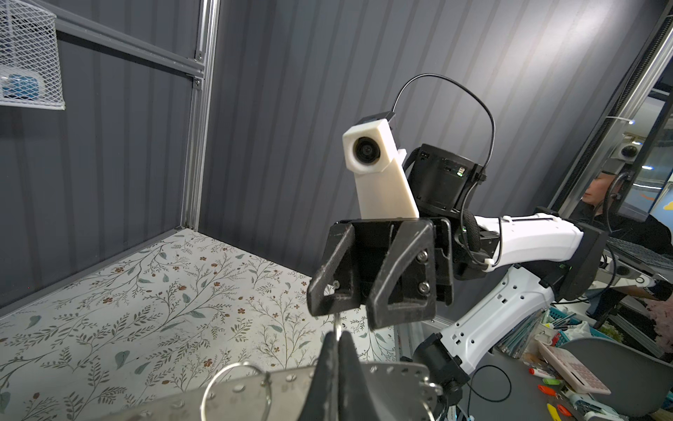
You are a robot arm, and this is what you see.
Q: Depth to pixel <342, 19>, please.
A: Roughly 58.7 cm from the viewpoint.
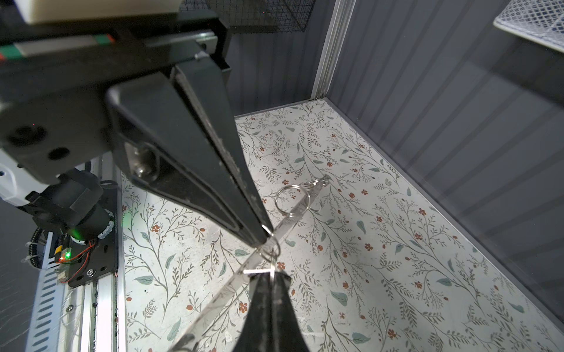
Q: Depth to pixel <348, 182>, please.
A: Roughly 54.5 cm from the viewpoint.
